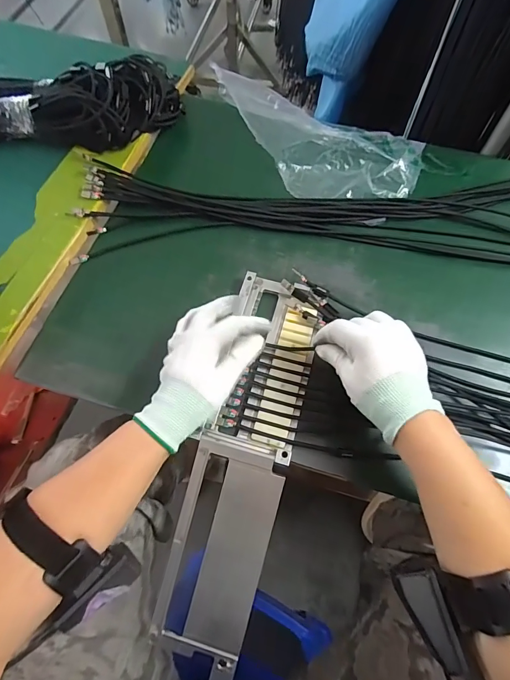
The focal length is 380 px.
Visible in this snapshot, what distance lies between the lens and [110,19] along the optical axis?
1.072 metres

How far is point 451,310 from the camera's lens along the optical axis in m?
0.447

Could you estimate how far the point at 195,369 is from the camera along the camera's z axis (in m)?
0.343

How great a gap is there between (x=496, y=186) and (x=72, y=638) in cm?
71.5

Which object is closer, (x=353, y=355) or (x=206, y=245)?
(x=353, y=355)

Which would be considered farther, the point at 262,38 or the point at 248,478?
the point at 262,38

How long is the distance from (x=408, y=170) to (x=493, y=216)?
12.9 centimetres

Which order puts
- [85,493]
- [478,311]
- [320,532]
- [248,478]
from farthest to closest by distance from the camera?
[320,532] → [478,311] → [248,478] → [85,493]

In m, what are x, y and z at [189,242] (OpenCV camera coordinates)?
(-0.083, -0.124, 0.483)

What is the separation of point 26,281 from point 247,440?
31.3 centimetres

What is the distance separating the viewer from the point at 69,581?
281 mm

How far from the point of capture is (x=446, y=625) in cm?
27.4

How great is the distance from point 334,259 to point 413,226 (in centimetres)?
11.7

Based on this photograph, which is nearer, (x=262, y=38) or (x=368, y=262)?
(x=368, y=262)

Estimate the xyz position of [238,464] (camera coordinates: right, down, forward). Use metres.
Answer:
(-0.015, 0.119, 0.360)

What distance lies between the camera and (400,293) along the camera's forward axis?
456mm

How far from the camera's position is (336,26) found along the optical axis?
0.696 metres

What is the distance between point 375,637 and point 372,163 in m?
0.561

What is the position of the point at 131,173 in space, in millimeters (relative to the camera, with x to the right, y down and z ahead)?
(-177, -238, 541)

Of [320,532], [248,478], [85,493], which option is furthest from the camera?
[320,532]

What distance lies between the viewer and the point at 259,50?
209.4cm

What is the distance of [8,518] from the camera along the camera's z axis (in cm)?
28.6

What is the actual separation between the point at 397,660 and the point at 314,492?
2.186 ft
